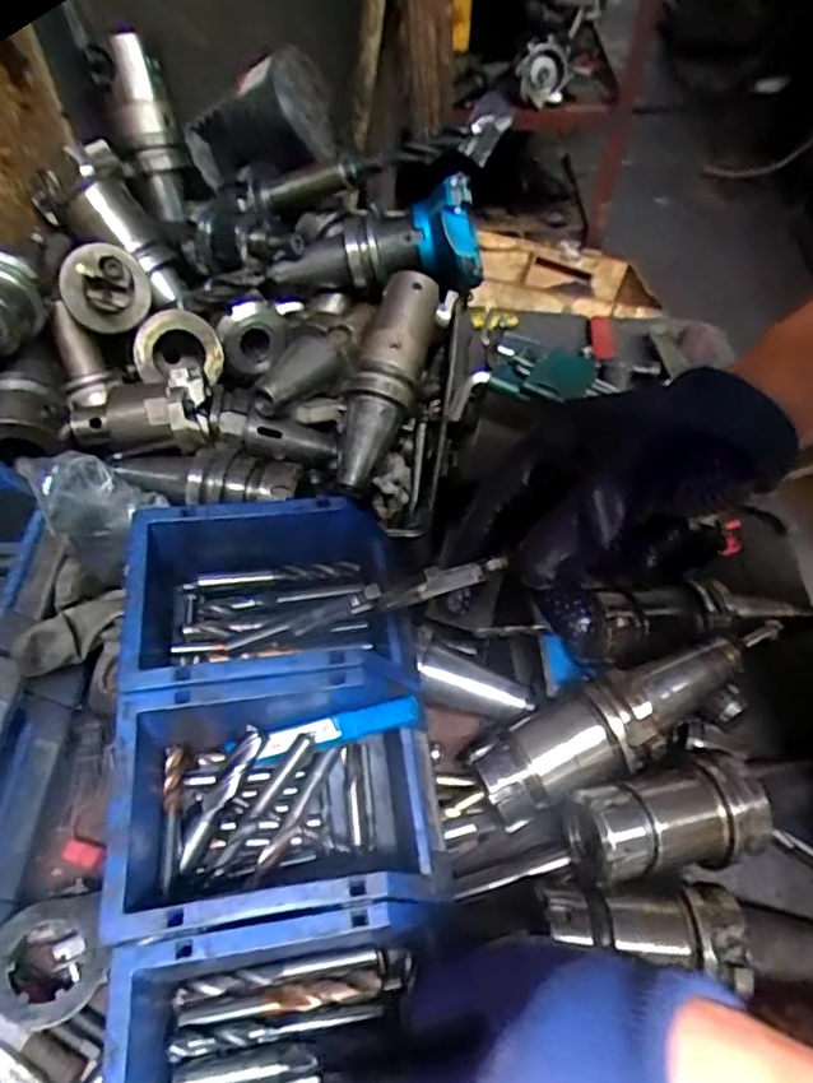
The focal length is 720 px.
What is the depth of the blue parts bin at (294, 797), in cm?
35.2
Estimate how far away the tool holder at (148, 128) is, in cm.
63.2
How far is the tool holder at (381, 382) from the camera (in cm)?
53.3
